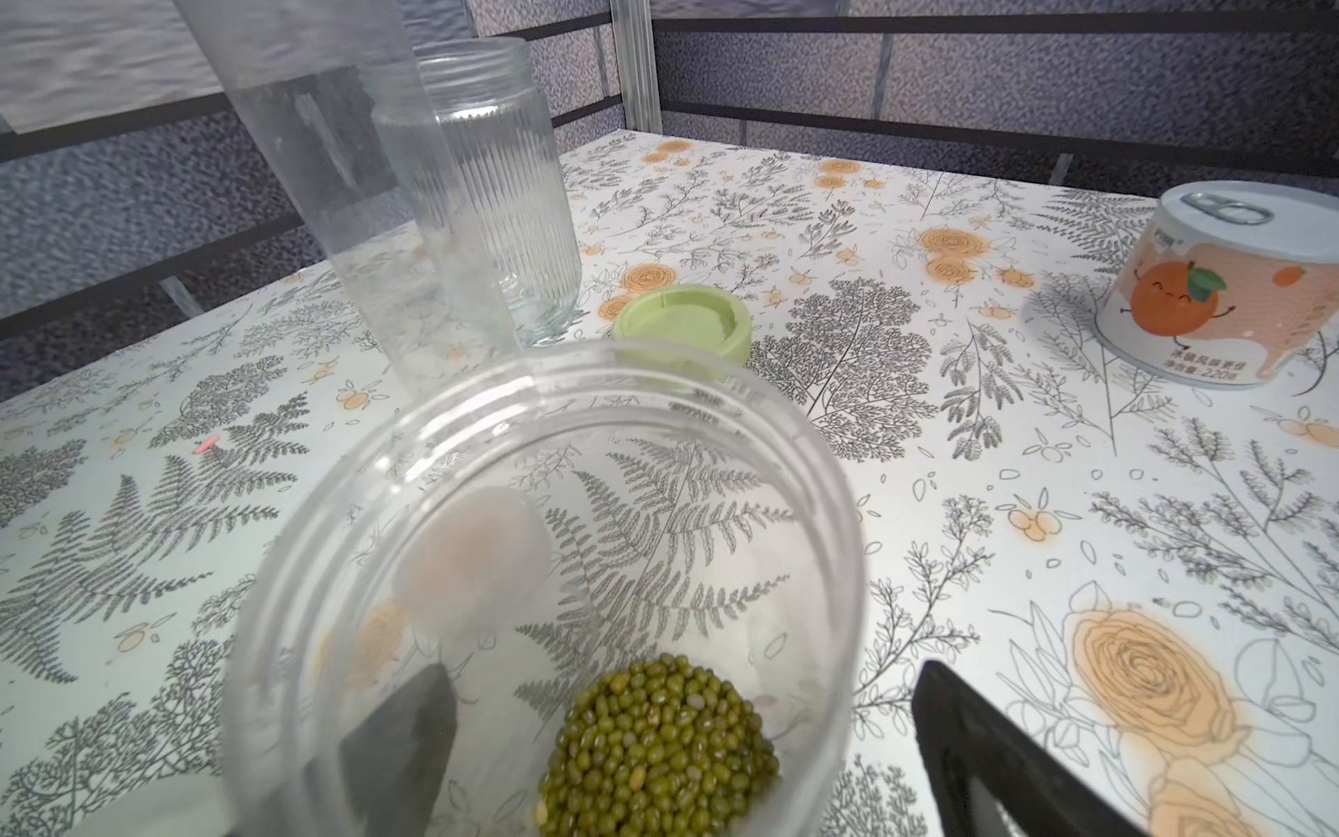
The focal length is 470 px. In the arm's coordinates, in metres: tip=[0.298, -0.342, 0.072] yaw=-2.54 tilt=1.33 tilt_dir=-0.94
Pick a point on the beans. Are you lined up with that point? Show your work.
Beans: pixel (660, 741)
Going straight down, the gripper lands at: (692, 751)
Error right in the picture ≈ -0.008 m
Error up in the picture ≈ 0.002 m
Picture right, in the arm's axes = (cos(yaw), sin(yaw)) = (cos(-2.54), sin(-2.54)) = (-0.824, -0.566)
Picture up, in the arm's axes = (-sin(yaw), cos(yaw)) = (0.566, -0.824)
Move = error right × picture right + error up × picture up = -0.008 × (-0.824, -0.566) + 0.002 × (0.566, -0.824) = (0.008, 0.003) m
Target = tip + move = (0.298, -0.342) + (0.008, 0.003) = (0.306, -0.339) m
Distance to move = √(0.008² + 0.003²) = 0.009 m
Lined up (within 0.02 m)? 0.009 < 0.02, so yes
